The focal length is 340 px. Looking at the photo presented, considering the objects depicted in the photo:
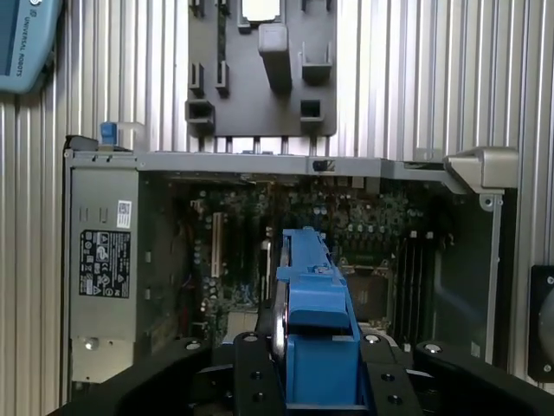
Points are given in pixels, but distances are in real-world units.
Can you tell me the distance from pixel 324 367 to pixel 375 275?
0.371 metres

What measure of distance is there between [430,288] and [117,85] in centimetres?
51.7

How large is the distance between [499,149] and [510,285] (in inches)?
5.01

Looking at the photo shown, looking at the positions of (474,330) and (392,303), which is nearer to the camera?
(474,330)

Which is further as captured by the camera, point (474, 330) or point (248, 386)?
point (474, 330)

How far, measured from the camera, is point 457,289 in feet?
1.296

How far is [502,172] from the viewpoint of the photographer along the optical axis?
29.8 centimetres

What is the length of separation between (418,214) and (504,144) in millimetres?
150

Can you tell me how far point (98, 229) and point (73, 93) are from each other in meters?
0.278

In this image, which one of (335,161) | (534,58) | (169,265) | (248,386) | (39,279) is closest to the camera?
(248,386)

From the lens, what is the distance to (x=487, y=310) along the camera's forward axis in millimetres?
325

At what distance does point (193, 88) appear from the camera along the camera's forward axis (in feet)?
1.504

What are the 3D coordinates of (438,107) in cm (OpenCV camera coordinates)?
(21.8, -14.2, 45.8)

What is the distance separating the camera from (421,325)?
1.497 ft

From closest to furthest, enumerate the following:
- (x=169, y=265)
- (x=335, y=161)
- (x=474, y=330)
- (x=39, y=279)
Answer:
(x=335, y=161)
(x=474, y=330)
(x=169, y=265)
(x=39, y=279)

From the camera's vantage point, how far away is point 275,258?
1.370 feet

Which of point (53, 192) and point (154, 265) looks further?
point (53, 192)

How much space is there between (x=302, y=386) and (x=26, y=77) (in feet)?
1.798

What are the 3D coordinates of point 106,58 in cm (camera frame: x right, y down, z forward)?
(-24.3, -22.1, 48.7)

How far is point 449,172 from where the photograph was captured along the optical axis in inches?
12.42

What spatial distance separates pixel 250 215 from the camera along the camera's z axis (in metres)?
0.466

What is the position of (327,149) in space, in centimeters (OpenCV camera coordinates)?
(7.0, -8.7, 47.0)

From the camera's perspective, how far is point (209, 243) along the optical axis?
0.468m
